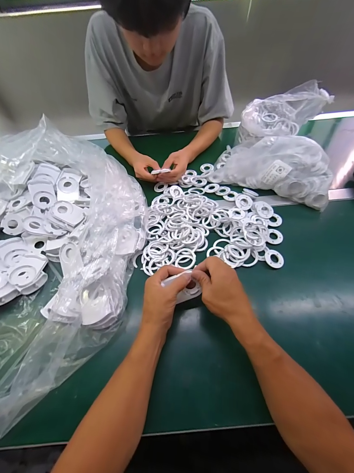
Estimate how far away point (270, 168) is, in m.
0.56
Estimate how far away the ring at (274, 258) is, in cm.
47.8
